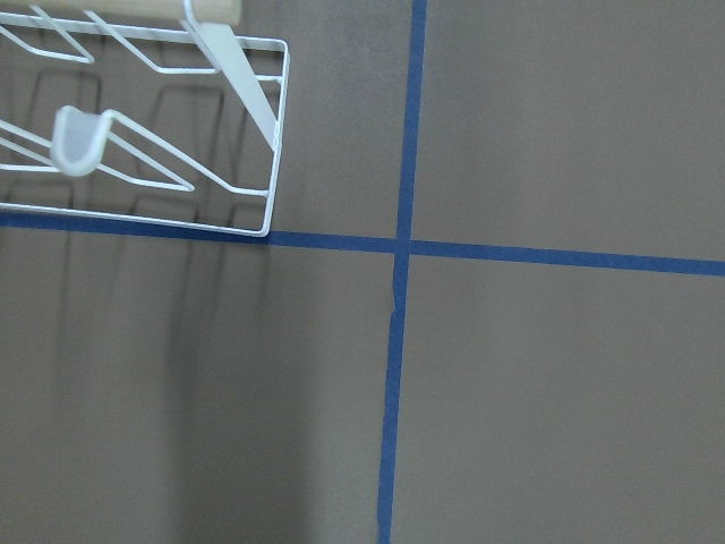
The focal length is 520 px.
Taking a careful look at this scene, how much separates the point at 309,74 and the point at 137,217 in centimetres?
15.3

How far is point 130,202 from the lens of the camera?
35.5cm

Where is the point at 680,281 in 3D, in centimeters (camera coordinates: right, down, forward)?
(21.4, 0.8, 35.3)

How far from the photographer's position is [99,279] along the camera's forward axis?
35.2 centimetres

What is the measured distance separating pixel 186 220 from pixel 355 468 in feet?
0.657

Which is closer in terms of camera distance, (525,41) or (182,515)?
(182,515)

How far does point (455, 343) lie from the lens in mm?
350

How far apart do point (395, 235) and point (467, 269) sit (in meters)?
0.053

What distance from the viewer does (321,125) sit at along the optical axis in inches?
14.19

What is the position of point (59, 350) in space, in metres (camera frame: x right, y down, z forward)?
(-0.203, 0.054, 0.348)

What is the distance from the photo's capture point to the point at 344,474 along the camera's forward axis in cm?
34.4

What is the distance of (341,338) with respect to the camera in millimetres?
350

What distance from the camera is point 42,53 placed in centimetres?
35.9

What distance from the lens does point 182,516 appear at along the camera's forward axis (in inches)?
13.45

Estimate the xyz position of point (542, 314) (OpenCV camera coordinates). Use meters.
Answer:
(0.120, 0.030, 0.351)

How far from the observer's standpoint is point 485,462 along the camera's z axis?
345 millimetres

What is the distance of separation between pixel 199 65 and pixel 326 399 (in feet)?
0.803

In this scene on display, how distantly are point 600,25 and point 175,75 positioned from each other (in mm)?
299

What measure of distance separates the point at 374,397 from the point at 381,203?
0.130 meters
